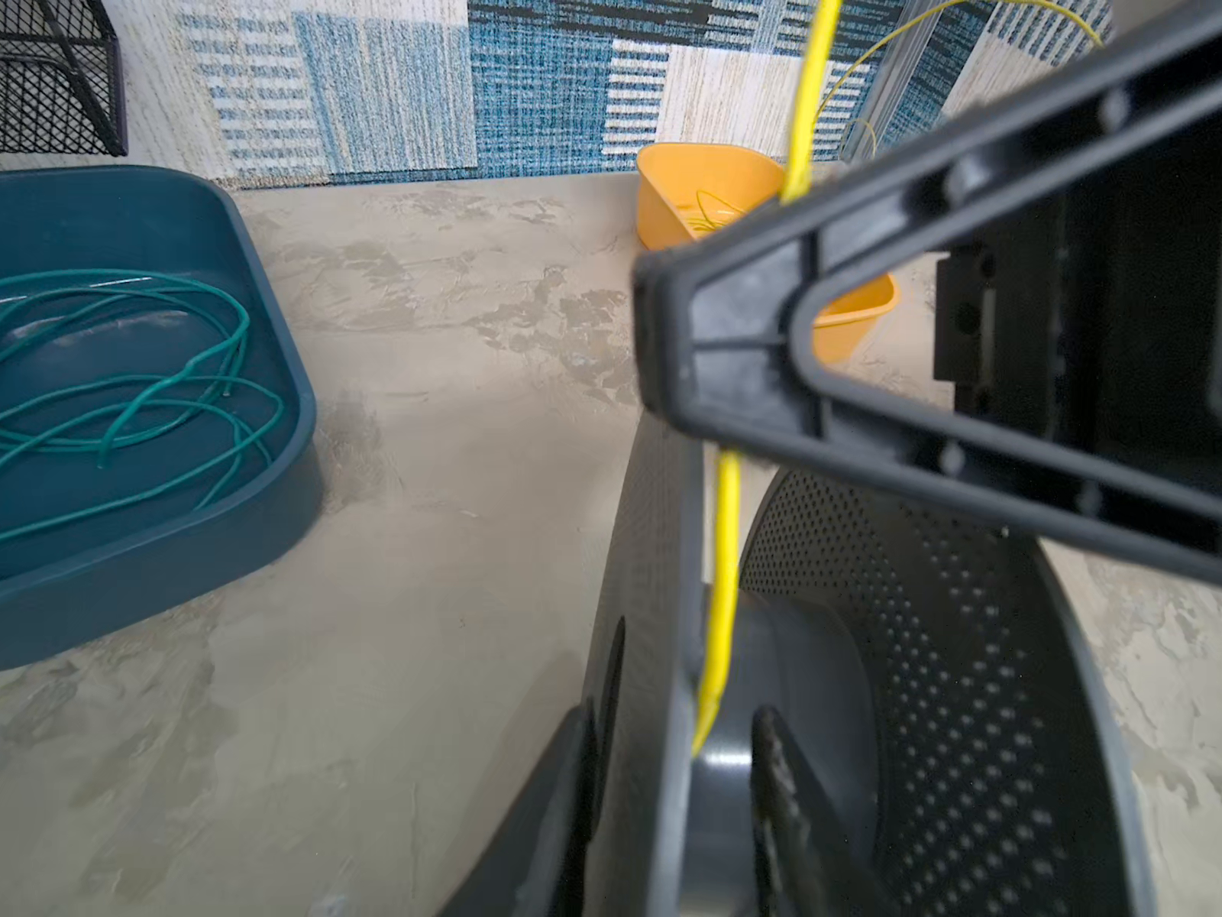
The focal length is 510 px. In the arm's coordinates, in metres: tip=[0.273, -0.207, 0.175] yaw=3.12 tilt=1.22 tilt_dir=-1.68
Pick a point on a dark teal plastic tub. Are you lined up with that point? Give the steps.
Dark teal plastic tub: at (85, 578)
Going straight down, the gripper lands at: (581, 856)
Gap right in the image: about -0.182 m
Gap up in the image: about 0.063 m
Image right, in the arm's axes = (cos(yaw), sin(yaw)) = (cos(3.12), sin(3.12)) = (-1.000, 0.022)
Image up, in the arm's axes = (-sin(yaw), cos(yaw)) = (-0.022, -1.000)
Move = gap right * image right + gap up * image up = -0.182 * (-1.000, 0.022) + 0.063 * (-0.022, -1.000) = (0.181, -0.067) m
New position = tip + move = (0.273, -0.207) + (0.181, -0.067) = (0.454, -0.274) m
Distance to move = sqrt(0.181^2 + (-0.067)^2) = 0.193 m
Lined up (within 0.02 m)? 0.193 >= 0.02, so no
